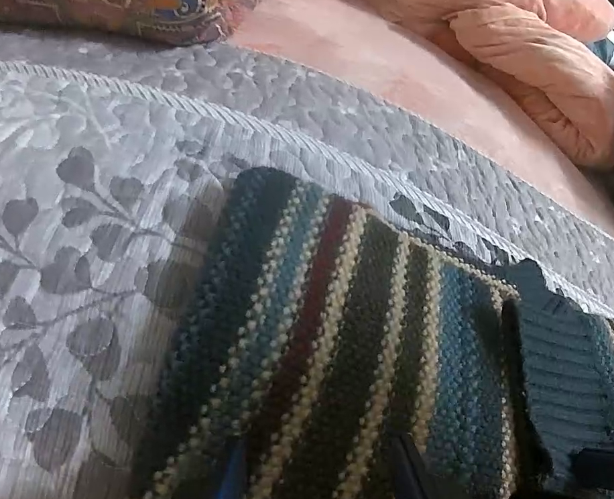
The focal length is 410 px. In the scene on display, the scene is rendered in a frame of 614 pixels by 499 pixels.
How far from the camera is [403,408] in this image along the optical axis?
0.14 metres

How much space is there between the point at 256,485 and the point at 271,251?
91 millimetres

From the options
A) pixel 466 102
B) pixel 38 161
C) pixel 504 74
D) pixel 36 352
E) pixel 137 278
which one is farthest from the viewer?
pixel 504 74

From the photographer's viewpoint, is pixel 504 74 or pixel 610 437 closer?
pixel 610 437

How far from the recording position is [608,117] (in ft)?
1.70

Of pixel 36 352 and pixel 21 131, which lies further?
pixel 21 131

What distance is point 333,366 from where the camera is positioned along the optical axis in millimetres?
141

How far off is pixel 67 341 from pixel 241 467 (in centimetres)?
8.2

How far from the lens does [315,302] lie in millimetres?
156

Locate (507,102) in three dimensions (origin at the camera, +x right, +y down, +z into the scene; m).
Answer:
(0.341, -0.273, 0.631)

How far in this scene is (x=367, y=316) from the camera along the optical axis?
160 mm

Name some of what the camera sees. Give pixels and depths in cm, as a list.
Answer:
- crumpled pink quilt (507,17): 59.2 cm
- striped knit sweater (339,319): 15.5 cm

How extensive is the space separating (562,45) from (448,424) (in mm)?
721

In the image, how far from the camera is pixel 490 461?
132 mm

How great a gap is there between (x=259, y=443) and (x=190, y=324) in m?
0.05

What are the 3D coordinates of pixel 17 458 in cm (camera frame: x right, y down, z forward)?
(-9.5, 6.0, 9.6)

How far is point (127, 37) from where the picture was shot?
304mm

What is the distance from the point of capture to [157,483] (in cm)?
9.2
